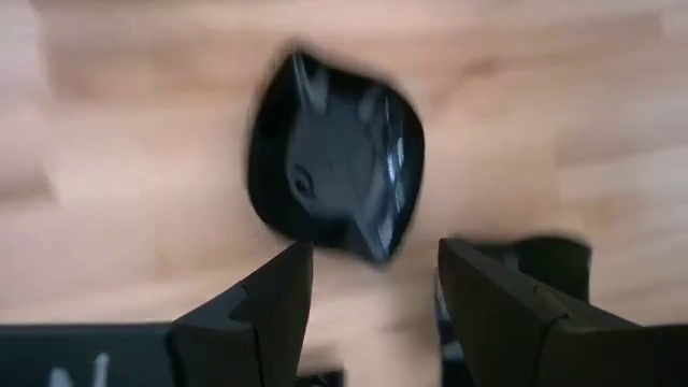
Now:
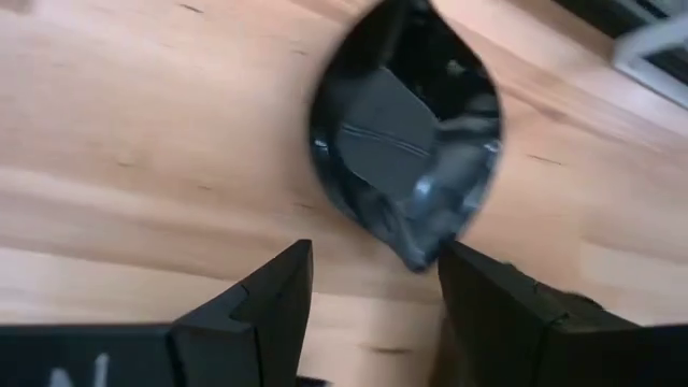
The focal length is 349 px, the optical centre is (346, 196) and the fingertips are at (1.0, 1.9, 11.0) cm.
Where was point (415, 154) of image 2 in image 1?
[357, 174]
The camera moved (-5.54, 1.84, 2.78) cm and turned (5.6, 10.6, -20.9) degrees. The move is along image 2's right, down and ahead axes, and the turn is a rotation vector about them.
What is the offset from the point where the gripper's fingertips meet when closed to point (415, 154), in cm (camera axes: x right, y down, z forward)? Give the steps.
In image 1: (357, 174)
Lens distortion: small
With the camera's turn undone = (357, 174) rotated by (-5.6, -10.6, 20.9) degrees = (294, 201)
Parallax in x = 294 - 415 = -121 px
Pixels from centre = 294 - 346 = -52 px
Depth = (focal length · move right - pixels from centre · move ahead) / parallax = (349 · (-5.54) - (-52) · 2.78) / (-121) = (-1933.46 - (-144.56)) / (-121) = -1788.9 / (-121) = 14.8 cm
Right of the camera = (x - centre x) · depth / focal length = (415 - 346) · 14.8 / 349 = 2.9 cm
Down from the camera = (y - centre y) · depth / focal length = (154 - 196) · 14.8 / 349 = -1.8 cm
From the fingertips = (right, down, depth) - fingertips = (2.9, -1.8, 14.8) - (1.0, 1.9, 11.0) = (1.9, -3.7, 3.8) cm
Between the fingers? no
